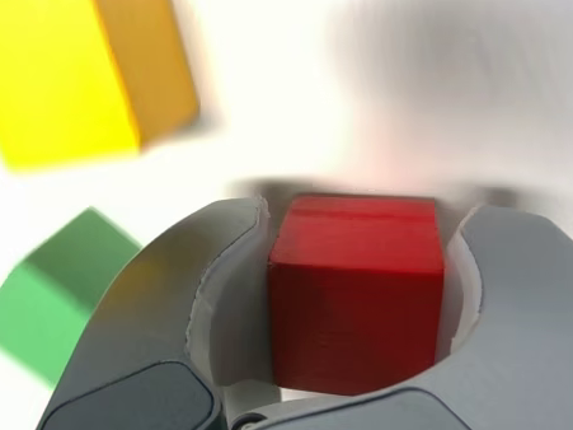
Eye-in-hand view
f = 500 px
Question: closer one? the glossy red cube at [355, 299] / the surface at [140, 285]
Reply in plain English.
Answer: the surface at [140, 285]

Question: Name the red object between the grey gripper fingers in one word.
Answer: Cube

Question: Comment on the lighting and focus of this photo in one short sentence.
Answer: The scene is brightly lit and washed out in places, with a blurry background.

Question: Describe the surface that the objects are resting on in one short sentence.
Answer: The objects are on a plain, pale surface that looks white.

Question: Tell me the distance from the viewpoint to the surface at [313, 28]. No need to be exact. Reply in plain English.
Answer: Roughly 0.13 m from the viewpoint.

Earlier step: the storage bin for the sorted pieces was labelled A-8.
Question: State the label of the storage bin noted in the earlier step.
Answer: A-8

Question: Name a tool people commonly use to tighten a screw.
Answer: A screwdriver

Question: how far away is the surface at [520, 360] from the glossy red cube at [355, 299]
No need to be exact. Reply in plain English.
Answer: Looks like 0.05 m.

